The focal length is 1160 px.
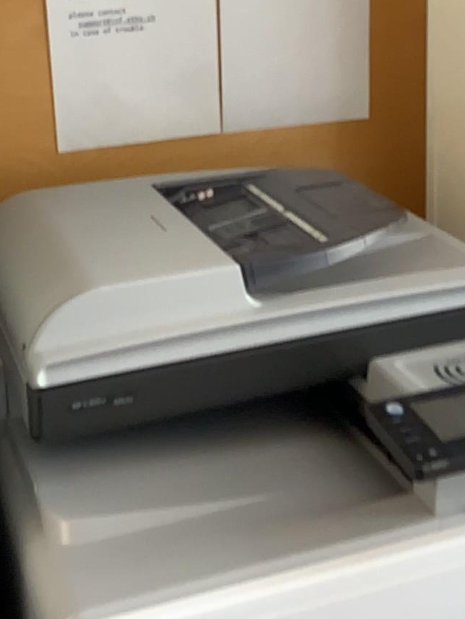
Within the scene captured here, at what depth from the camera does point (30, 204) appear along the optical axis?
1.18 meters

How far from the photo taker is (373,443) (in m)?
1.10

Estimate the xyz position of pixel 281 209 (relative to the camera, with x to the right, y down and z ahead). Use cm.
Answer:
(5, -10, 117)

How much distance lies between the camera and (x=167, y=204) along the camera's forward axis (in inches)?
47.0

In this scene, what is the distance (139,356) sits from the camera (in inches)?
39.6

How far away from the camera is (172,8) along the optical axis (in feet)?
4.52

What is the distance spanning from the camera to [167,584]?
3.02ft

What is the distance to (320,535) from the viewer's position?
0.96m

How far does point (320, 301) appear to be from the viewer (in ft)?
3.48

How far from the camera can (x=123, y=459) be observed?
1.08 metres
